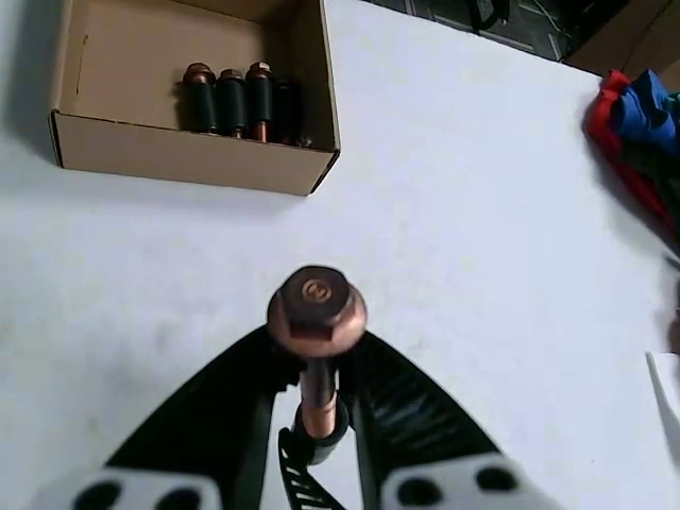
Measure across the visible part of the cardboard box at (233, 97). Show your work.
True size ~ 15.6 cm
Edges: (52, 97), (334, 97)
Size in pixels = 334 - 52 = 282 px
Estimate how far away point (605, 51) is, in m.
2.086
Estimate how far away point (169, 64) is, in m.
0.332
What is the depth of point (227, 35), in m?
0.364
